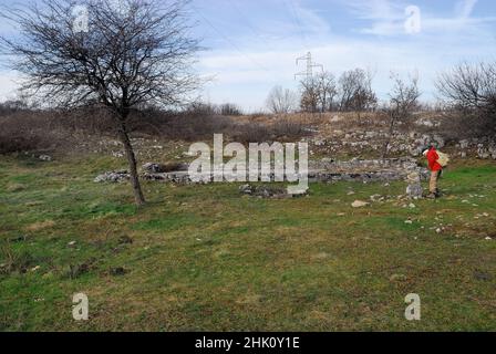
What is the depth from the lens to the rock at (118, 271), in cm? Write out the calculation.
Opposite edges: (109, 271), (126, 270)
Real span parallel to the image plane: about 29.6 cm
Apparent span = sqrt((126 - 109)^2 + (271 - 270)^2) = 17 px
Focal length: about 440 px
Depth = focal length * real span / apparent span = 440 * 29.6 / 17 = 766.1 cm
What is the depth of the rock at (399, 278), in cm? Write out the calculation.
Opposite edges: (389, 278), (406, 277)
Real span parallel to the image plane: about 25.3 cm
Apparent span = sqrt((406 - 389)^2 + (278 - 277)^2) = 17 px
Depth = focal length * real span / apparent span = 440 * 25.3 / 17 = 654.8 cm
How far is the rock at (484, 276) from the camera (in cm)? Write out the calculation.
Opposite edges: (473, 275), (492, 277)
Real span parallel to the image plane: about 28.7 cm
Apparent span = sqrt((492 - 473)^2 + (277 - 275)^2) = 19 px
Depth = focal length * real span / apparent span = 440 * 28.7 / 19 = 664.6 cm
